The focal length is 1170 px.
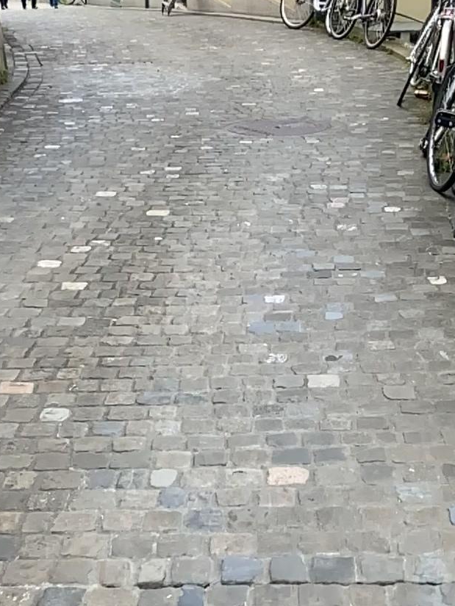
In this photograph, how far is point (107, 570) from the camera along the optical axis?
259 centimetres

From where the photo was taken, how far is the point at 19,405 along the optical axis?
346 centimetres

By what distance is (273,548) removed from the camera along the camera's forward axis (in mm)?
2647

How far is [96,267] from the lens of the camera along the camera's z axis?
4.72 meters

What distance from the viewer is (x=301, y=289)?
4.37 m

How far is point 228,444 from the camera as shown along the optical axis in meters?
3.16

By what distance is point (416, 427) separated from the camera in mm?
3204

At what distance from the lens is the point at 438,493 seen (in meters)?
2.85

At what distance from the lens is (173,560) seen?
8.61 ft
